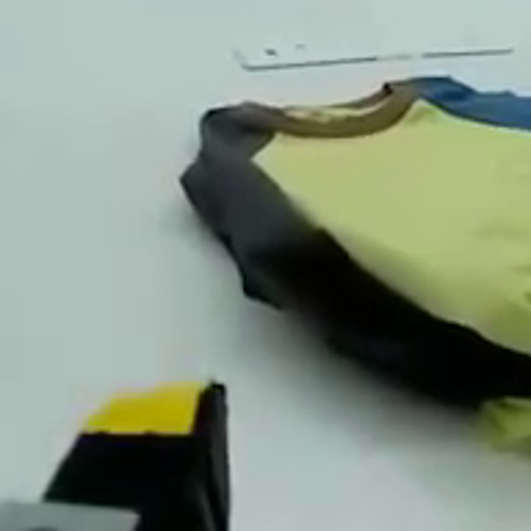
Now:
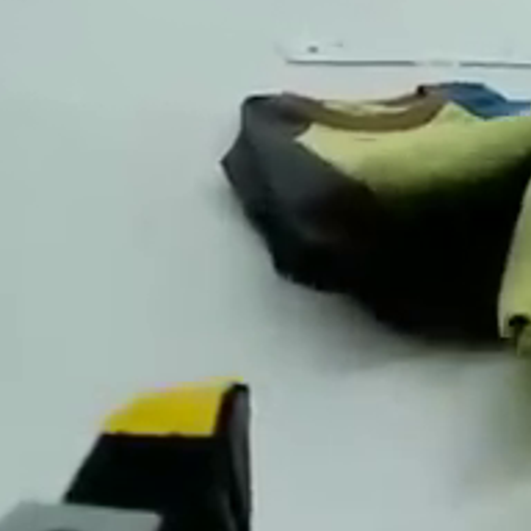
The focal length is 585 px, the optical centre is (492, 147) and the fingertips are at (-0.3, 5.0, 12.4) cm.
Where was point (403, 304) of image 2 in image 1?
[382, 314]
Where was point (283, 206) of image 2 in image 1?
[248, 220]
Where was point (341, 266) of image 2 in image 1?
[313, 277]
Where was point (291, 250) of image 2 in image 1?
[259, 264]
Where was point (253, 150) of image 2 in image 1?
[213, 166]
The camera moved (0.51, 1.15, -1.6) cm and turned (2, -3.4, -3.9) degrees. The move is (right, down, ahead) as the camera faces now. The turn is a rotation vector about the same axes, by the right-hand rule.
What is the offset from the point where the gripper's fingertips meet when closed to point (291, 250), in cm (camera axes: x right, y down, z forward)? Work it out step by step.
Same point in image 1: (259, 264)
Lens distortion: too large to triangulate
Depth ≈ 25.7 cm
Right of the camera ≈ -9.3 cm
Down from the camera ≈ 4.8 cm
Offset = (right, down, depth) - fingertips = (-9.3, 4.8, 25.7) - (-0.3, 5.0, 12.4) = (-9.0, -0.2, 13.3) cm
Is that point where the fingertips would close? no
